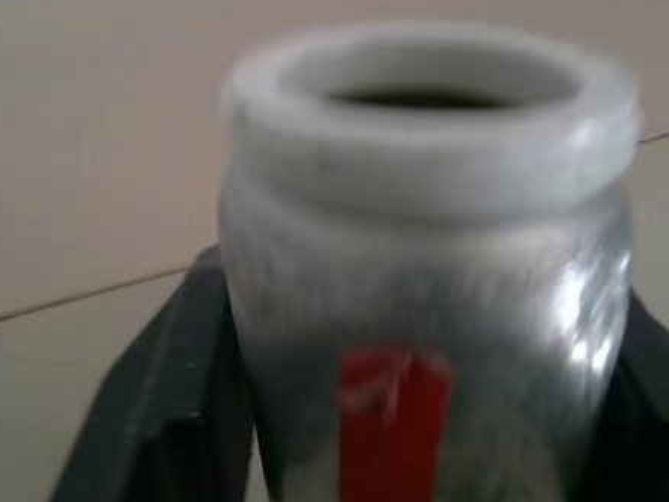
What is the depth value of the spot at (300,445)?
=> about 66 mm
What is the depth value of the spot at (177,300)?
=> about 74 mm
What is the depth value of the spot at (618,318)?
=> about 61 mm
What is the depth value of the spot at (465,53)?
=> about 66 mm
